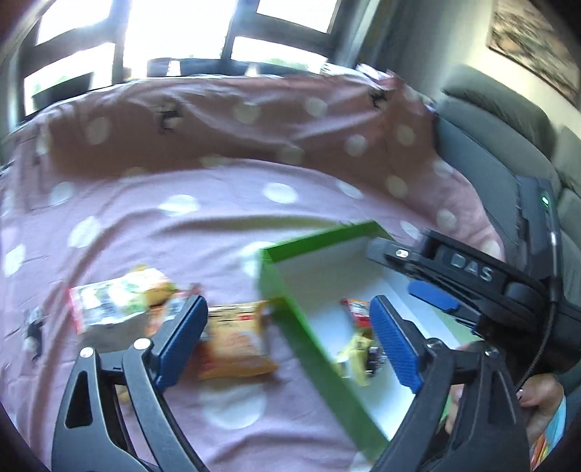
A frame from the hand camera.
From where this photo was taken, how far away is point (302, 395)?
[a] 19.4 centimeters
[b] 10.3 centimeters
a
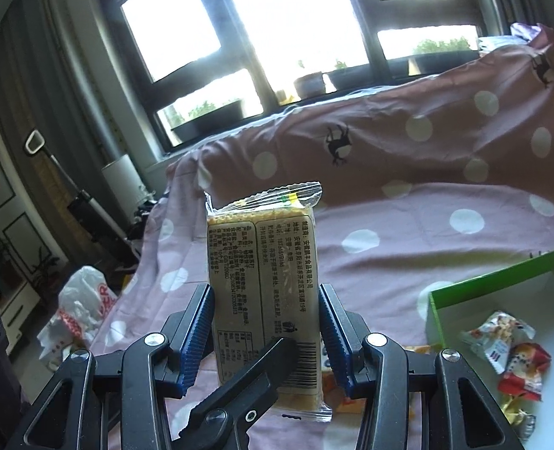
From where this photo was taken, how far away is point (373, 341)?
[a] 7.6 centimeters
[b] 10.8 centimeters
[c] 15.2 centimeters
a
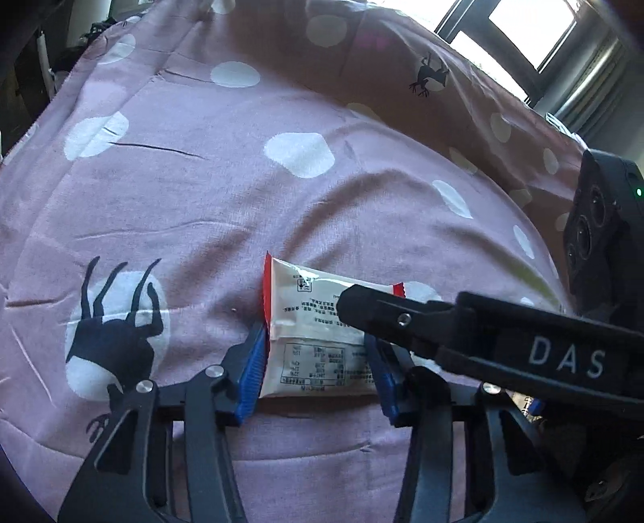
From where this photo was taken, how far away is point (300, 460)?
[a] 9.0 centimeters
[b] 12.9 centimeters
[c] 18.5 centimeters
a
